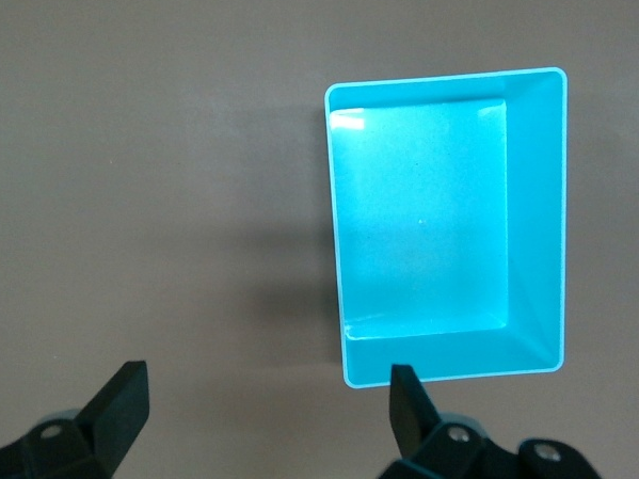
Prompt: how far in front of the tool tip is the blue box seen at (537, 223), along the approach
Options: 434 mm | 307 mm
Response: 307 mm

Prompt: how do i move the hand so it points straight at the blue box, left/right and up/down
Options: left 284 mm and up 25 mm | left 284 mm and down 25 mm | right 284 mm and down 25 mm | right 284 mm and up 25 mm
Response: right 284 mm and up 25 mm

